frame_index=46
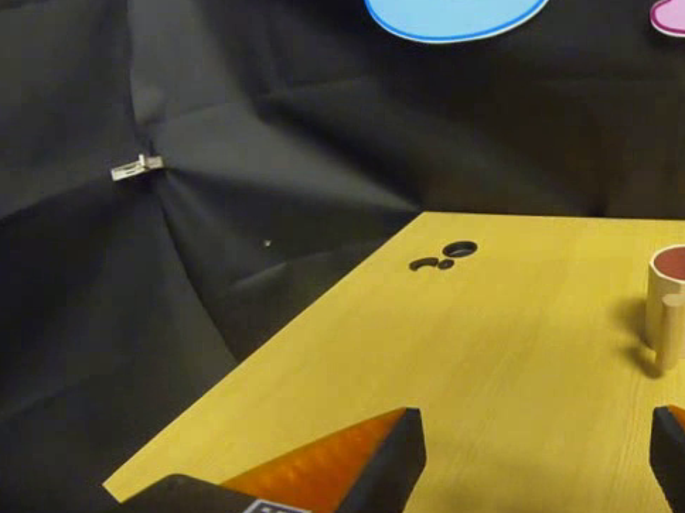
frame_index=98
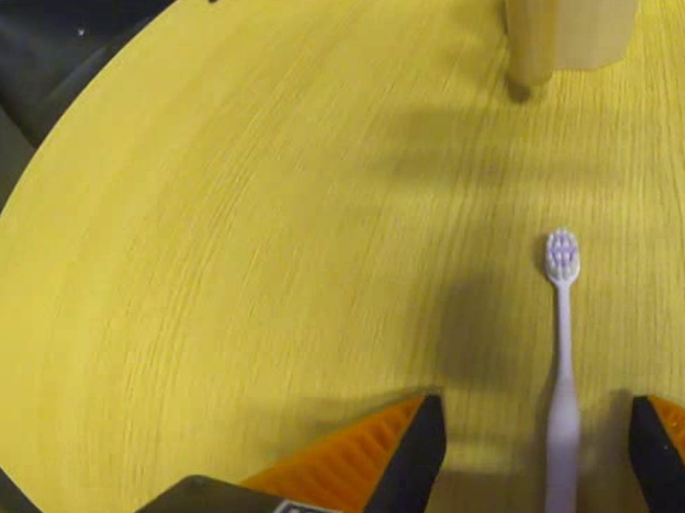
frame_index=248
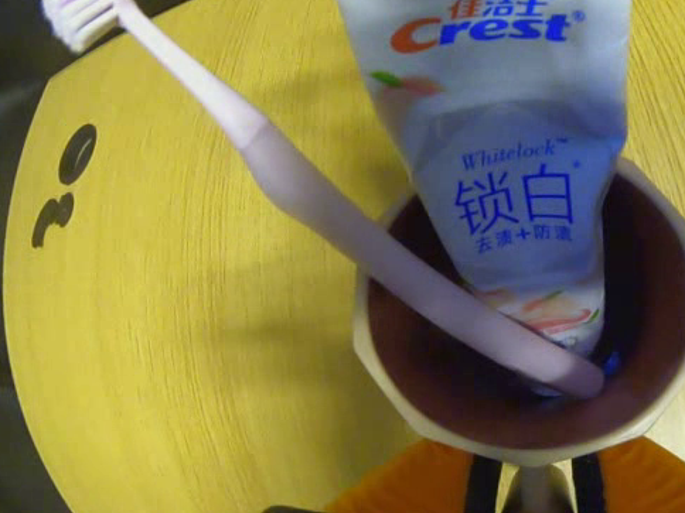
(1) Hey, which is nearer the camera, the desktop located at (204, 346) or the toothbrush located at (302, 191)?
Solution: Between the desktop located at (204, 346) and the toothbrush located at (302, 191), the one closer to the camera is the toothbrush.
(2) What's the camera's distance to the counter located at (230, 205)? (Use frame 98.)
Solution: The counter located at (230, 205) appears at a camera distance of 233 mm.
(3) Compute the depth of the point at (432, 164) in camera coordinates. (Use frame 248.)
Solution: Relative to the camera, the point at (432, 164) sits at a depth of 77 mm.
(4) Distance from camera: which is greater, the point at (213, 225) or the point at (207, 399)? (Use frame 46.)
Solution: Given the point at (213, 225) and the point at (207, 399), the farther one from the lens is the point at (213, 225).
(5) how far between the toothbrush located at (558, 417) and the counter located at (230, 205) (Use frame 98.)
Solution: The distance from the toothbrush located at (558, 417) to the counter located at (230, 205) is 186 mm.
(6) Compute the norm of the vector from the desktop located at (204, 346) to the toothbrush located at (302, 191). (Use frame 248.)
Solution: Measured in 3D, the distance from the desktop located at (204, 346) to the toothbrush located at (302, 191) is 181 mm.
